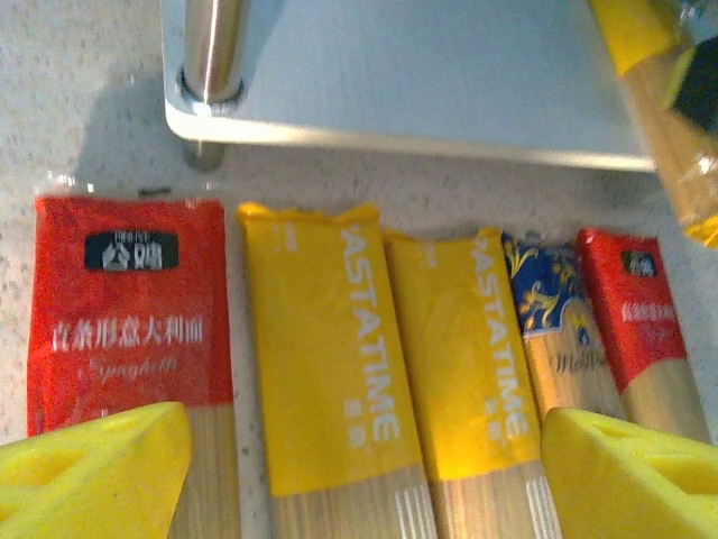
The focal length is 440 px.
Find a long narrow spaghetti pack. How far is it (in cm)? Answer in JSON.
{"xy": [130, 326], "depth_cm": 19.3}
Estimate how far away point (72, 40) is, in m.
0.25
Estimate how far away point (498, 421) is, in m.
0.25
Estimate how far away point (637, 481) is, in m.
0.06
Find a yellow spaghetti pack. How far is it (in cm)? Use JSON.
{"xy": [348, 477], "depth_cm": 21.2}
